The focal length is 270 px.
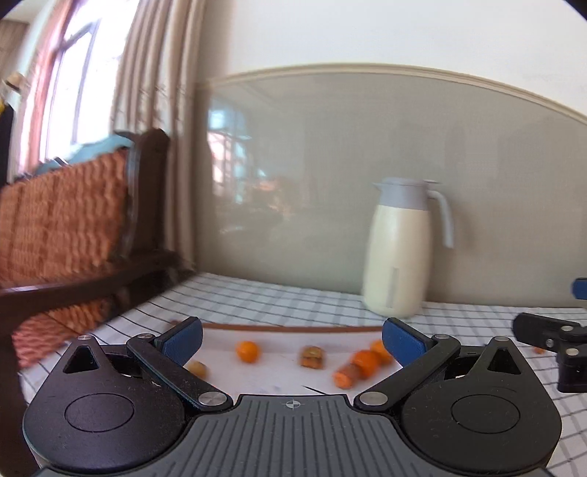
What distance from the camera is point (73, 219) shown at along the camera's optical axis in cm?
63.7

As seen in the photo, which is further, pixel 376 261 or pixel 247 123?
pixel 247 123

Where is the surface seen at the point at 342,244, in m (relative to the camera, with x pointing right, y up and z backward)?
(0.118, 0.023, -0.662)

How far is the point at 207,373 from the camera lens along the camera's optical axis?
0.322 metres

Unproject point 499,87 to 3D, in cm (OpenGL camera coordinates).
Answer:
(53.0, 42.9, -45.4)

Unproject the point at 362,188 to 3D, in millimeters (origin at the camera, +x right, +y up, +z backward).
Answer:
(161, 155, -623)

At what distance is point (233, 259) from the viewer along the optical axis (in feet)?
2.469

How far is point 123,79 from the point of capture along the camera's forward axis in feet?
2.097

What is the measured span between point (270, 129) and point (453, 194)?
0.482 metres

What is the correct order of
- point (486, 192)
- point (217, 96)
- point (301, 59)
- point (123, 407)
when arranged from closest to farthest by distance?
point (123, 407), point (486, 192), point (301, 59), point (217, 96)

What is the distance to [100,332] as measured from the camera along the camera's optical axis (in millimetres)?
379

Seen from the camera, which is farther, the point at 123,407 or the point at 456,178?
the point at 456,178

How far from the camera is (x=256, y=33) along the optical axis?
0.615m

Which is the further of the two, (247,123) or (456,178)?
(247,123)

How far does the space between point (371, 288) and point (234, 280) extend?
0.352m

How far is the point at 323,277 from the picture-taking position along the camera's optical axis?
0.690 m

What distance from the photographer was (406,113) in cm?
55.3

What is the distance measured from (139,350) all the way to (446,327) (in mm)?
538

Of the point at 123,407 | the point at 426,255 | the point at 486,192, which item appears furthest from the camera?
the point at 486,192

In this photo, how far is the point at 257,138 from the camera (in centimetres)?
66.7

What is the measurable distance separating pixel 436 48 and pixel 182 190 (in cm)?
80.0

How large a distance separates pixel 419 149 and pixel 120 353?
0.664m

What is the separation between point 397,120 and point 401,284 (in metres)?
0.384
